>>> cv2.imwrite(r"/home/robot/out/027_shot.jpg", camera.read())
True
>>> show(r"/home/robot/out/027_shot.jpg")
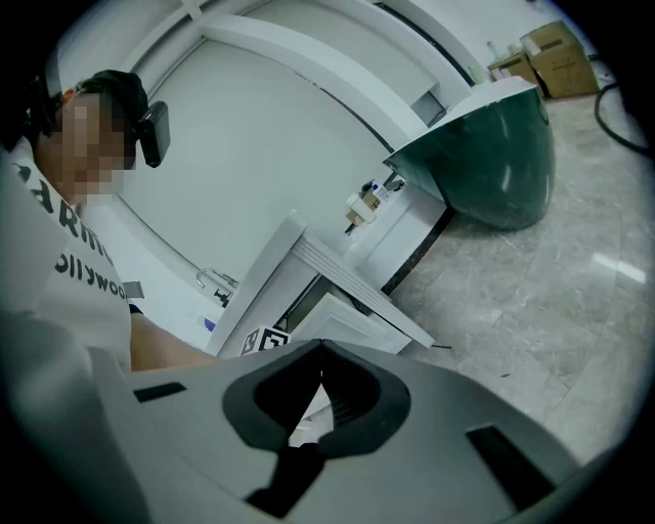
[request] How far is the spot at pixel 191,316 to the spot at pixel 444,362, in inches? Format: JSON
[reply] {"answer_in": 53.7}
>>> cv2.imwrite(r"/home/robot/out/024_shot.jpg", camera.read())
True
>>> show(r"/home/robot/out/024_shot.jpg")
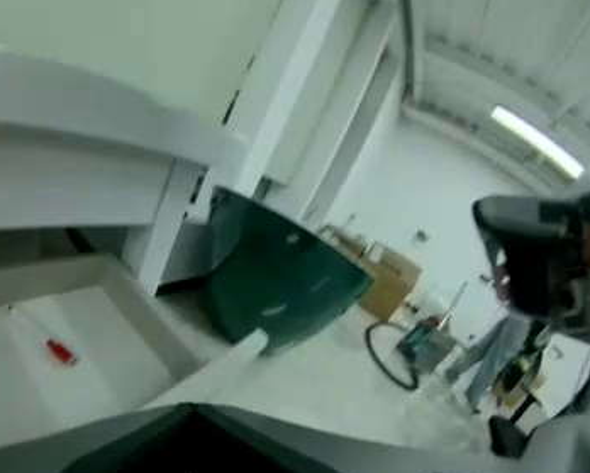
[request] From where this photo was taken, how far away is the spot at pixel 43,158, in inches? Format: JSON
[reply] {"answer_in": 4.9}
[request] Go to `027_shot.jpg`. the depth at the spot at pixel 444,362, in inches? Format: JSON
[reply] {"answer_in": 18.9}
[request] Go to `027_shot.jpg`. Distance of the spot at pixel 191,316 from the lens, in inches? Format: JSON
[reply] {"answer_in": 30.0}
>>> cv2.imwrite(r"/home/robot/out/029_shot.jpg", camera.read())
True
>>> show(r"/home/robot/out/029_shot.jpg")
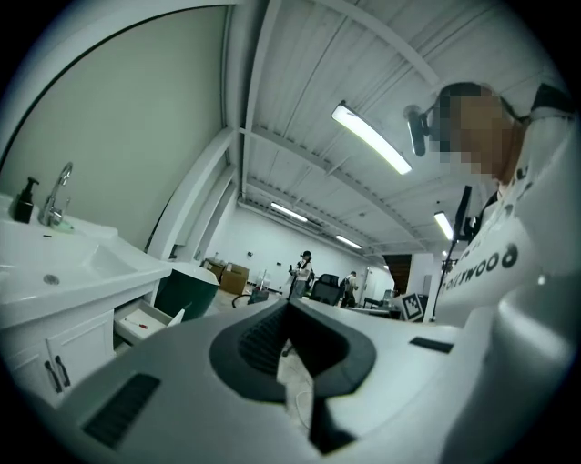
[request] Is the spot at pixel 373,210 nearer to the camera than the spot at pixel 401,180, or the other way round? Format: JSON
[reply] {"answer": "spot at pixel 401,180"}
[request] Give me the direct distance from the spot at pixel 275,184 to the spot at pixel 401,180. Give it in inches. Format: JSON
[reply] {"answer_in": 98.1}
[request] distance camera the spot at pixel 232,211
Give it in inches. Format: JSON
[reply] {"answer_in": 142.2}
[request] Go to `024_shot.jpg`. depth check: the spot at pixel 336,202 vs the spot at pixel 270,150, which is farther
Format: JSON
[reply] {"answer": "spot at pixel 336,202"}
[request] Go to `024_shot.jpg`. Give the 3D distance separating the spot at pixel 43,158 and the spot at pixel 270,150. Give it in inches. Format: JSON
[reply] {"answer_in": 50.1}
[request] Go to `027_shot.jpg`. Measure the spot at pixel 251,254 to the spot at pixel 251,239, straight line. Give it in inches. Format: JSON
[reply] {"answer_in": 3.8}
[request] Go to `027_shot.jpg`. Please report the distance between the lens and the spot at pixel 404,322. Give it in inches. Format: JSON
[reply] {"answer_in": 19.8}
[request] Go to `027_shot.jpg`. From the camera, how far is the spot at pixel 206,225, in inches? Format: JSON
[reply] {"answer_in": 33.5}
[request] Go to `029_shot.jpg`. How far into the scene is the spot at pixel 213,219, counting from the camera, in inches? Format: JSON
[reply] {"answer_in": 109.3}
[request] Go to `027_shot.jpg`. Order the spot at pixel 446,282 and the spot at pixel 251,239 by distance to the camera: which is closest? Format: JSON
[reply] {"answer": "spot at pixel 446,282"}
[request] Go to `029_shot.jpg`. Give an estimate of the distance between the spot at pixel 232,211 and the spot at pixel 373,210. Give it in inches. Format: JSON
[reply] {"answer_in": 138.6}
